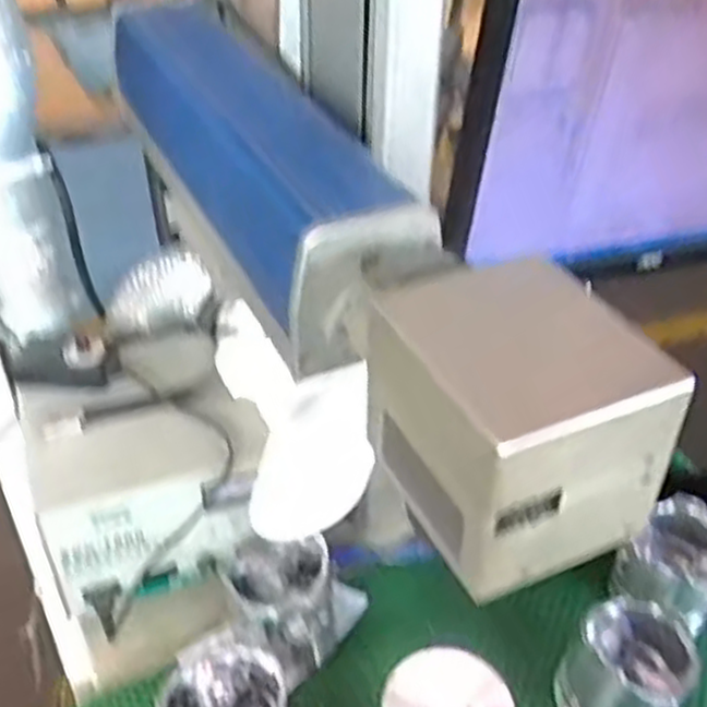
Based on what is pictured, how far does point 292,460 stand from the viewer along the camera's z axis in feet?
2.323

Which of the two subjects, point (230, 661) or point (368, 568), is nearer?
point (230, 661)

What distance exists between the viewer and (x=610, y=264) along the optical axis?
78.9 centimetres

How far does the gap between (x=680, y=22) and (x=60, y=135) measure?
1.499 meters

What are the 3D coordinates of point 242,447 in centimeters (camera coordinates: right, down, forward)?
(-9.4, 8.0, 72.9)

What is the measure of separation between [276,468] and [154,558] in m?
0.141

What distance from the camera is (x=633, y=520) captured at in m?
0.396

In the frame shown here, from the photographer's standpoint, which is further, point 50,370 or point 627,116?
point 50,370

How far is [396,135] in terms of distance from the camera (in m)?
0.604

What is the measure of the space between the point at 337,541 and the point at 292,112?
40.3 centimetres

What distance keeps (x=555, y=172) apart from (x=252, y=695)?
0.473 m

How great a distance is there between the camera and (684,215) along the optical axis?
30.96 inches

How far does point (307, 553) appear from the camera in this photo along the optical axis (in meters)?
0.751

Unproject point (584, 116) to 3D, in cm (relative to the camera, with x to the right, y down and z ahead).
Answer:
(17.9, -18.4, 66.9)

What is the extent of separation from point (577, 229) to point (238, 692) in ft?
1.537

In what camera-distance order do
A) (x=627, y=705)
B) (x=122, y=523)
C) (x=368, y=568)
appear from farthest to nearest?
(x=368, y=568) > (x=122, y=523) > (x=627, y=705)

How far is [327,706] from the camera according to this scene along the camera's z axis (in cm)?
68.8

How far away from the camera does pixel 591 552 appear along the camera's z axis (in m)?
0.400

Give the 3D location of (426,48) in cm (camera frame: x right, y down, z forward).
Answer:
(4.9, -20.5, 58.3)

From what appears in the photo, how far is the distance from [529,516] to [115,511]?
45.5 cm

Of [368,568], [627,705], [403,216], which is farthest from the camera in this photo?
[368,568]

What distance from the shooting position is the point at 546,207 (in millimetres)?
701

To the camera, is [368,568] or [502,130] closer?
[502,130]
